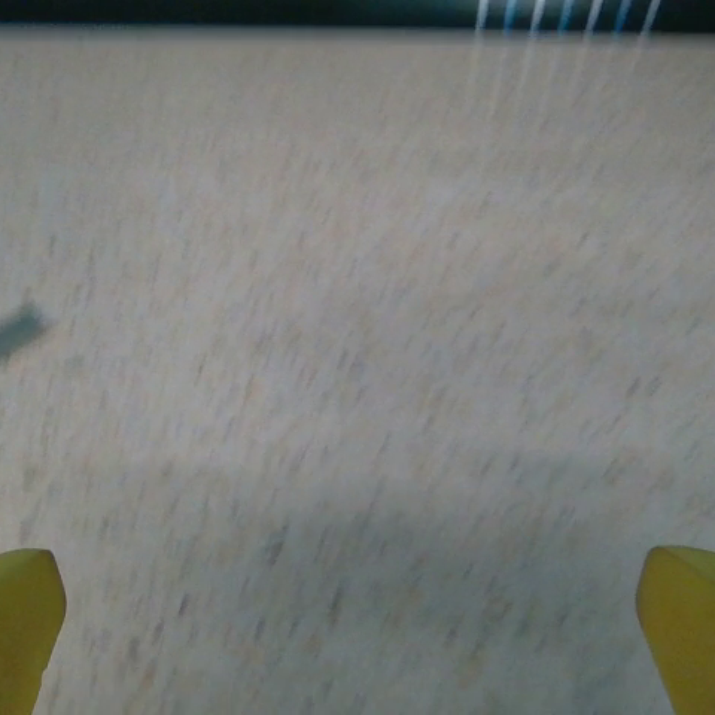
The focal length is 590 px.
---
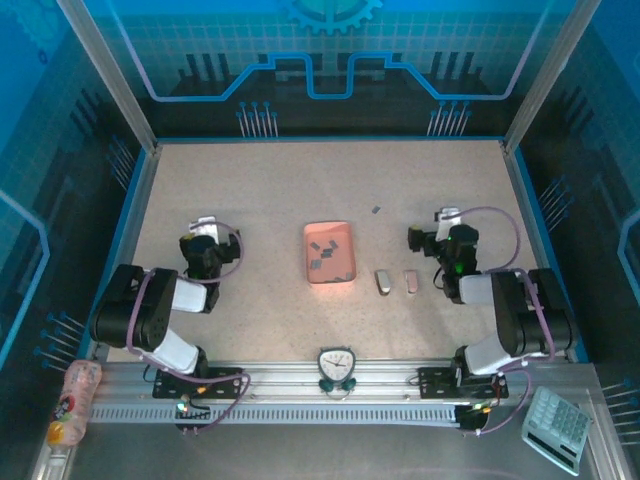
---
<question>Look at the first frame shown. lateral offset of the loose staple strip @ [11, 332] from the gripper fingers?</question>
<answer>left by 4.9in</answer>
